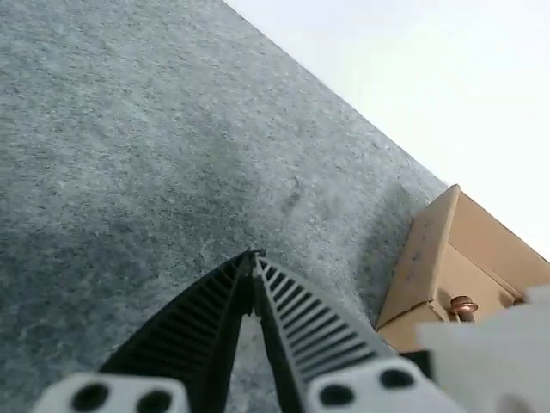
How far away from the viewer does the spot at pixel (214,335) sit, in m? The spot at pixel (214,335) is at a depth of 0.095 meters.
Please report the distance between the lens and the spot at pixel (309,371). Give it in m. In camera coordinates, the spot at pixel (309,371) has a depth of 0.081 meters.
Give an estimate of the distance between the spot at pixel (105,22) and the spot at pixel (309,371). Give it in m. A straight line from the spot at pixel (105,22) to the spot at pixel (309,371) would be 0.355 meters long.
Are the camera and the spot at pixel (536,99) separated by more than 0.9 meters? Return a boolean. false
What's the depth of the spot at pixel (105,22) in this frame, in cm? The spot at pixel (105,22) appears at a camera distance of 33.6 centimeters.
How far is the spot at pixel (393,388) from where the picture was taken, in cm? In this image, the depth of the spot at pixel (393,388) is roughly 7.4 centimeters.
